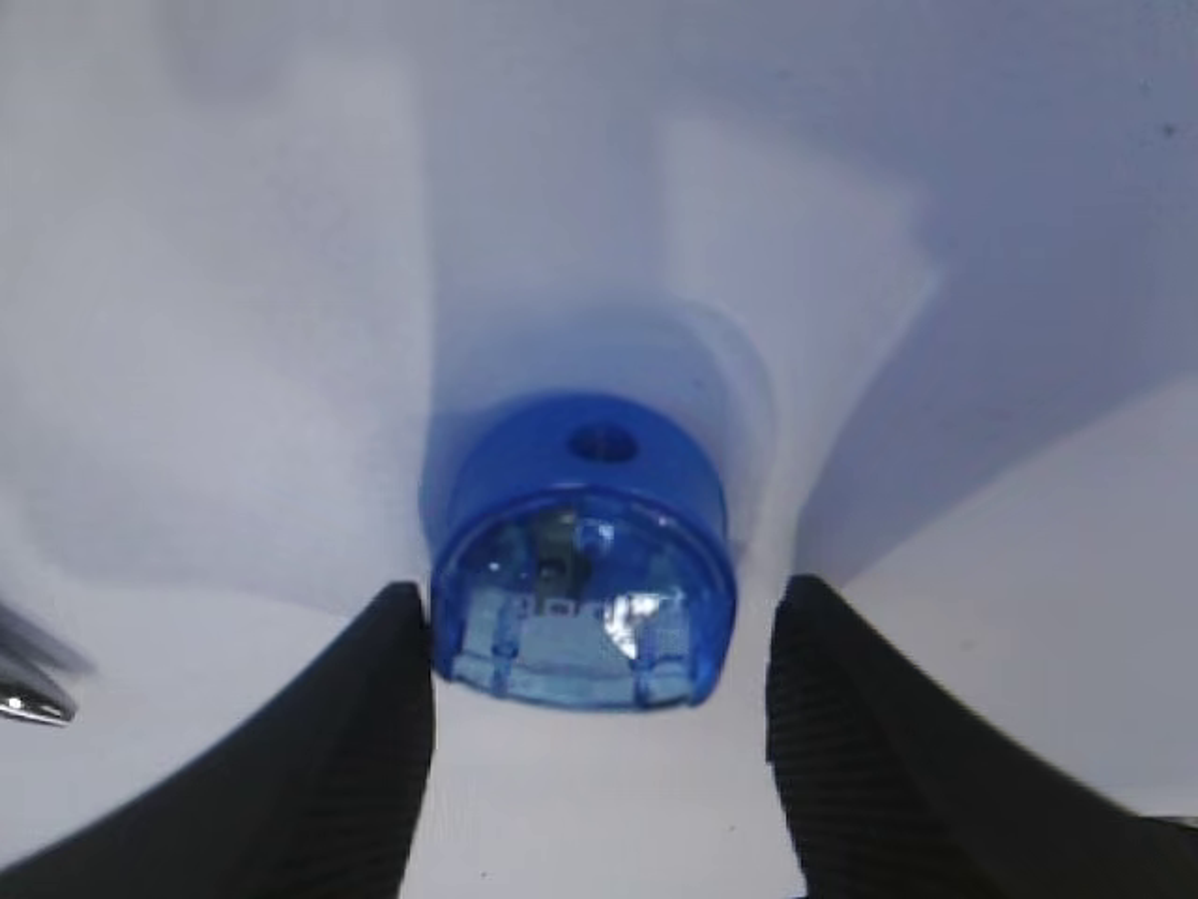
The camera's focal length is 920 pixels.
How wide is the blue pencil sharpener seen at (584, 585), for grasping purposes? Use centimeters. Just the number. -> 3.2
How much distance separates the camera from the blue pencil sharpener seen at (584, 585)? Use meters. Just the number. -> 0.103
